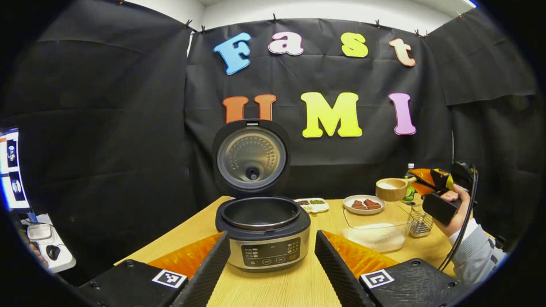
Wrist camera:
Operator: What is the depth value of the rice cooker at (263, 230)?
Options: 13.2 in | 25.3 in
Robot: 13.2 in
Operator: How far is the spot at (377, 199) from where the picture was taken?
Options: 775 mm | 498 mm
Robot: 775 mm
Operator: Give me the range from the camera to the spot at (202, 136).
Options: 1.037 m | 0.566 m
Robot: 1.037 m
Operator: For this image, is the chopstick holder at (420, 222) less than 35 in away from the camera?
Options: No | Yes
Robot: Yes
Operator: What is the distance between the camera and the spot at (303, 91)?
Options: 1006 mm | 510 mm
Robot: 1006 mm
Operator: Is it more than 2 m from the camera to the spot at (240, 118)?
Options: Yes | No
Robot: No
